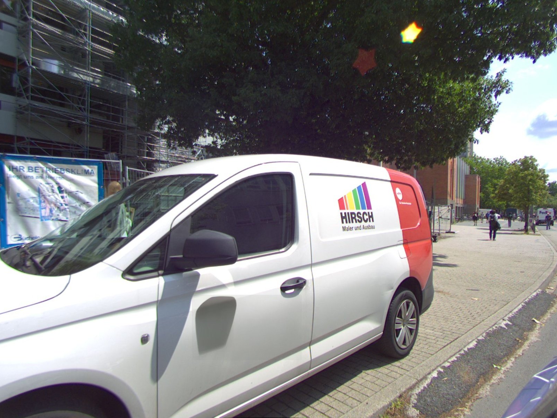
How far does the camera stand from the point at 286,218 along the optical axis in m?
2.46

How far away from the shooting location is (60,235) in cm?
257

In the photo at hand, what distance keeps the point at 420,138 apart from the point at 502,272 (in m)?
9.88

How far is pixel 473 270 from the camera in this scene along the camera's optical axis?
8150 millimetres

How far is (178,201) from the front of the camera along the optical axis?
1.82 meters

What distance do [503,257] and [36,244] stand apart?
12101 mm

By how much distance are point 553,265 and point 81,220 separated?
11.2 metres

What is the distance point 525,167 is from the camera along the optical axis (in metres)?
29.0

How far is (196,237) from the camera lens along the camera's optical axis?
329cm

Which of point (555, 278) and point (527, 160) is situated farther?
point (527, 160)

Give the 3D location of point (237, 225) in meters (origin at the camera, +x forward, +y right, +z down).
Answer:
(2.96, -0.35, 0.14)

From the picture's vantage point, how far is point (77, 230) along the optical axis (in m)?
2.65

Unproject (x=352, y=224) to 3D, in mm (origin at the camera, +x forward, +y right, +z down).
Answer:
(2790, 587, 115)

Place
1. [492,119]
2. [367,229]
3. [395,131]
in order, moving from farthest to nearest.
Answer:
1. [492,119]
2. [395,131]
3. [367,229]

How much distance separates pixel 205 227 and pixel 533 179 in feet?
108

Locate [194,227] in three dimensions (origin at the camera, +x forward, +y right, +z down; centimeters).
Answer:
(346, -85, 18)

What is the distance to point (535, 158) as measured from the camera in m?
28.3

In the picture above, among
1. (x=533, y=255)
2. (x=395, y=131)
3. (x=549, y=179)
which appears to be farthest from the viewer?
(x=549, y=179)

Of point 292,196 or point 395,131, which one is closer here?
point 292,196

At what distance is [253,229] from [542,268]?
9177mm

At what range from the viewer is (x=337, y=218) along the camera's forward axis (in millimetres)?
2685

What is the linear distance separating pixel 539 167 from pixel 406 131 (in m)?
19.9

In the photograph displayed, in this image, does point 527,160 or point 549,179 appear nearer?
point 527,160
